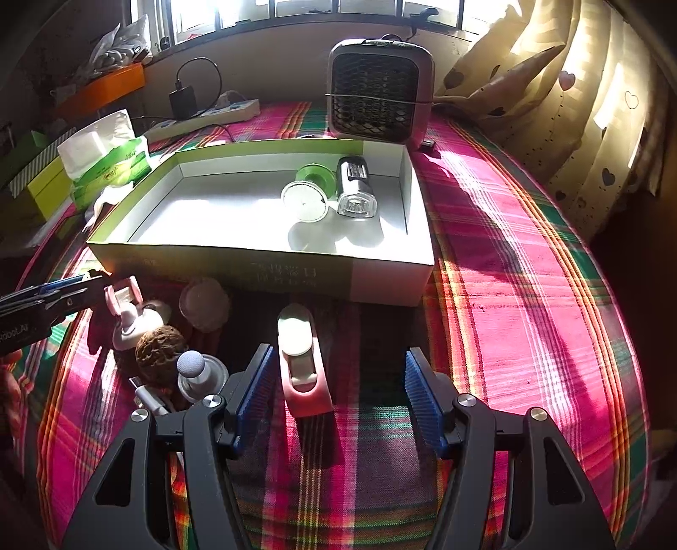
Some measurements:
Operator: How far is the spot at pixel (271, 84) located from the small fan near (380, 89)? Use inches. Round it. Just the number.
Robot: 16
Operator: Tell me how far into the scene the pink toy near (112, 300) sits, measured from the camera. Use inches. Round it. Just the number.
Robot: 4
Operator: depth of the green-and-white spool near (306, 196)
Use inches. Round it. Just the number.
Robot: 7
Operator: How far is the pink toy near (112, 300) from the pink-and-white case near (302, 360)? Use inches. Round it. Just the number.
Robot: 5
